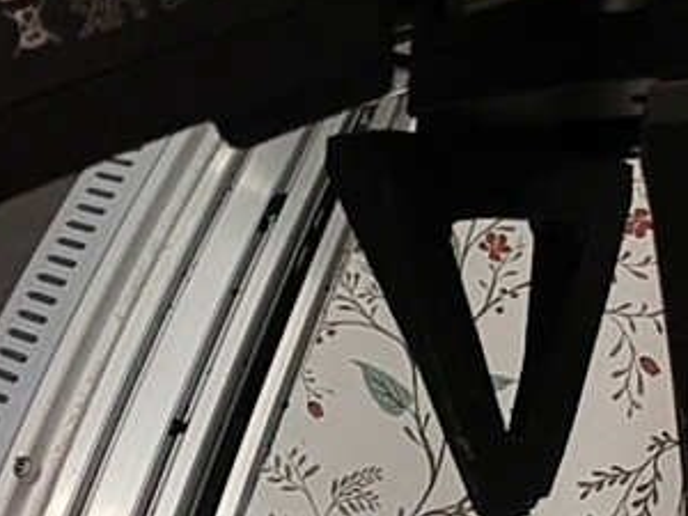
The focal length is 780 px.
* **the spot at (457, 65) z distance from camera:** 11.6cm
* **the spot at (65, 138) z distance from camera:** 7.1cm
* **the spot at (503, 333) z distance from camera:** 35.8cm
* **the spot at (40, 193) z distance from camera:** 41.4cm
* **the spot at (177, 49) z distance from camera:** 7.2cm
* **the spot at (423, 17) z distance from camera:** 12.4cm
